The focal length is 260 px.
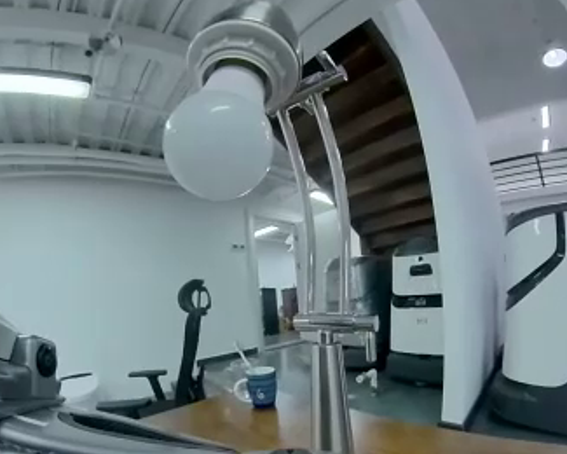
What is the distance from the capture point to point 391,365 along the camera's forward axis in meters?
1.597

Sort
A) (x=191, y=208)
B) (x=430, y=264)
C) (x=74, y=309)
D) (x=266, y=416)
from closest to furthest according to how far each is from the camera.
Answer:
(x=266, y=416), (x=430, y=264), (x=74, y=309), (x=191, y=208)

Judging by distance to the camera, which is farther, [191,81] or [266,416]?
[191,81]

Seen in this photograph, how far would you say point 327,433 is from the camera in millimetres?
124

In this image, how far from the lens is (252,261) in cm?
348.2

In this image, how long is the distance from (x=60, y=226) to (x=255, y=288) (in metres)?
2.340

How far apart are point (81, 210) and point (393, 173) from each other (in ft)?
9.734

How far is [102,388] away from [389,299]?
282.7 centimetres

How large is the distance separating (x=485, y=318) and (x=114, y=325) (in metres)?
3.024

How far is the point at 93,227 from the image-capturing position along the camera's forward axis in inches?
94.20

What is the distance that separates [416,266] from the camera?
1.657 m

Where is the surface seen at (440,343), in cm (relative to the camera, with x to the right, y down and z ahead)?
(101.7, 68.2, 140.4)

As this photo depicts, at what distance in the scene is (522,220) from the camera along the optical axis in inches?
38.51

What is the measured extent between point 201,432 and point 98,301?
95.15 inches

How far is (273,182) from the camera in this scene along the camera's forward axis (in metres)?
3.514

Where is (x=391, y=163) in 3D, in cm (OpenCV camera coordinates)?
(95.0, -60.4, 235.1)

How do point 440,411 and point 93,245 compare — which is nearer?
point 440,411

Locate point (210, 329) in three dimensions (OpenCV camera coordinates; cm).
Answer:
(-87.2, 114.6, 283.8)

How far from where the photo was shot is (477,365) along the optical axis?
0.965m

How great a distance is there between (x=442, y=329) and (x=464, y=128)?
1.547 meters

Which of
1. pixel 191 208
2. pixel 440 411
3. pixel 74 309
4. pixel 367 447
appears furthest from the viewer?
pixel 191 208

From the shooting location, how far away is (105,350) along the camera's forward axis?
6.735ft
